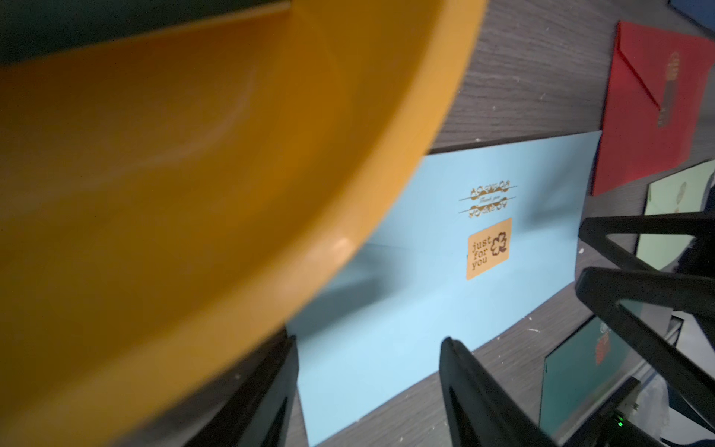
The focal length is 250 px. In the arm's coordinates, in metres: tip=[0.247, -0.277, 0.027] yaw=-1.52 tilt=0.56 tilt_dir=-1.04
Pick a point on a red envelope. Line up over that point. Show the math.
Red envelope: pixel (634, 124)
Where the gripper would land: (347, 335)
Gap right in the image ~ 0.250 m
Gap up in the image ~ 0.092 m
Image right, in the arm's axes = (cos(yaw), sin(yaw)) = (cos(-1.52), sin(-1.52)) = (0.051, -0.999)
Image up, in the arm's axes = (-sin(yaw), cos(yaw)) = (0.999, 0.051)
Move = gap right * image right + gap up * image up = 0.250 * (0.051, -0.999) + 0.092 * (0.999, 0.051) = (0.105, -0.245) m
Target = tip + move = (0.247, -0.277) + (0.105, -0.245) = (0.352, -0.522) m
Length of the move = sqrt(0.105**2 + (-0.245)**2) = 0.267 m
Lined up before moving (within 0.02 m)? 0.267 >= 0.02, so no
